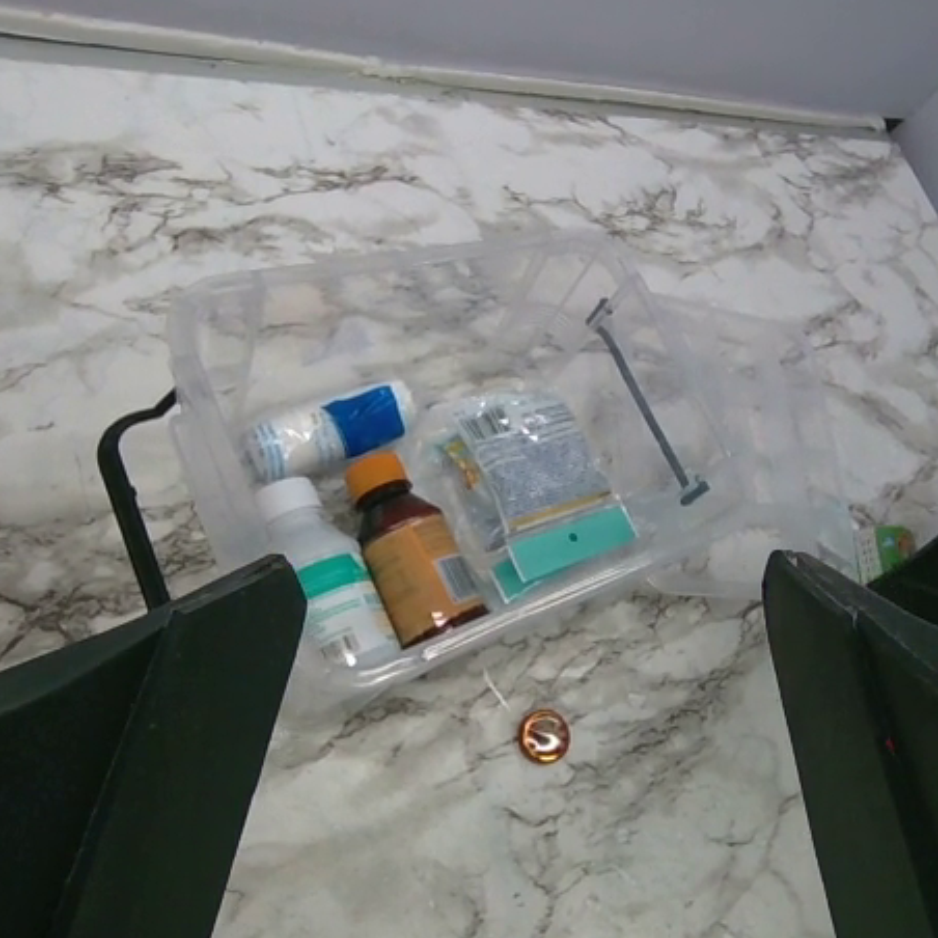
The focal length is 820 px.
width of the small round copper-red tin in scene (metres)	0.03
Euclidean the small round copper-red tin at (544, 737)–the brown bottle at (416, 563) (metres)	0.11
